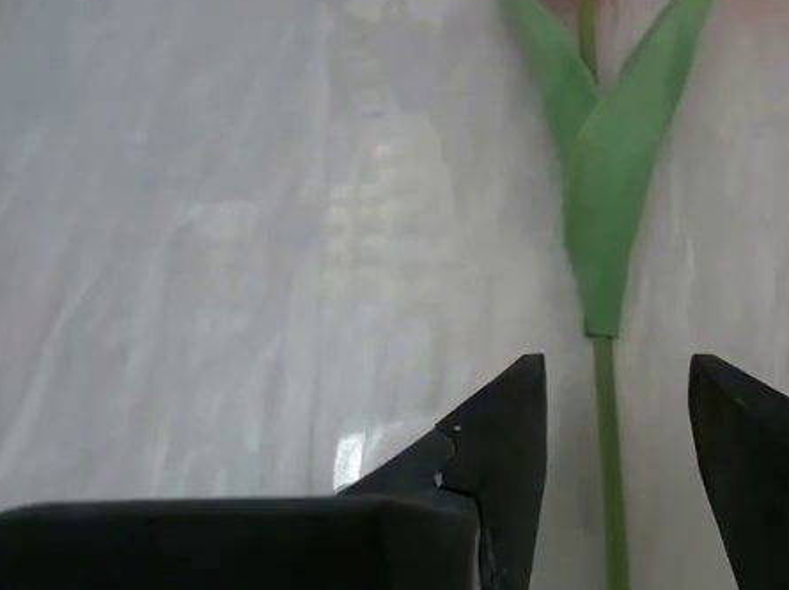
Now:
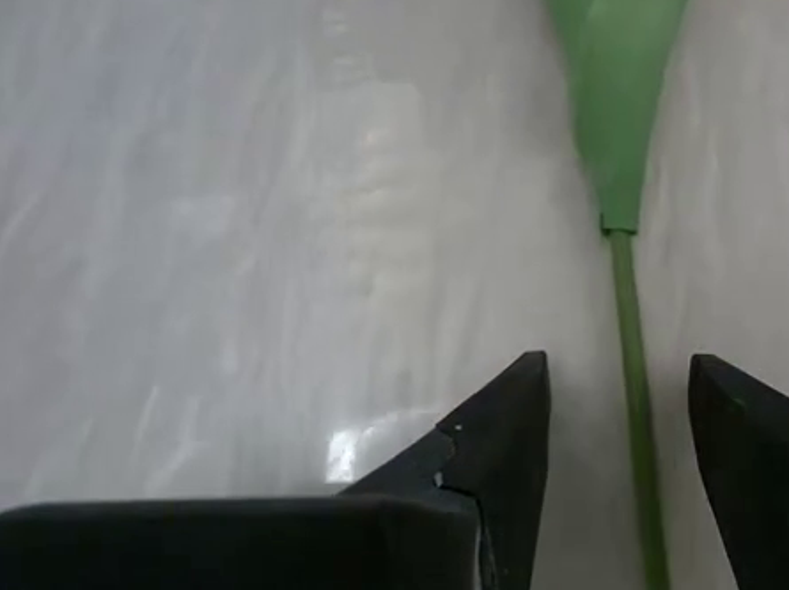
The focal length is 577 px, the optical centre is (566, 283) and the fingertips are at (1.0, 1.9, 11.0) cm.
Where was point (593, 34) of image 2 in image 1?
[585, 149]
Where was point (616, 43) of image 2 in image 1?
[600, 164]
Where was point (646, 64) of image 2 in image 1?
[631, 181]
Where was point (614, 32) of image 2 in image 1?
[604, 153]
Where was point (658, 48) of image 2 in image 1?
[644, 164]
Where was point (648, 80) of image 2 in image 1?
[633, 191]
